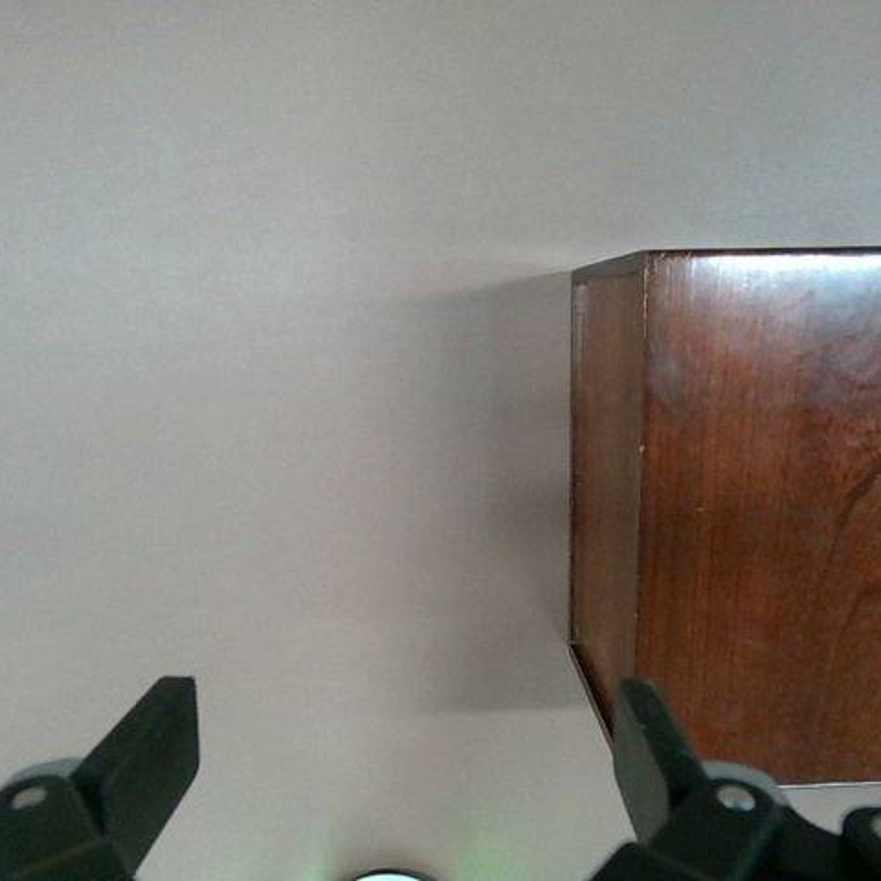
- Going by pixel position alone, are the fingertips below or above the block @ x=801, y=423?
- Below
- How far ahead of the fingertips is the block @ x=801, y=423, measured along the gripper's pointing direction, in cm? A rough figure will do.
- 26 centimeters
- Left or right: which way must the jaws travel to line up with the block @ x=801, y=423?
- Right
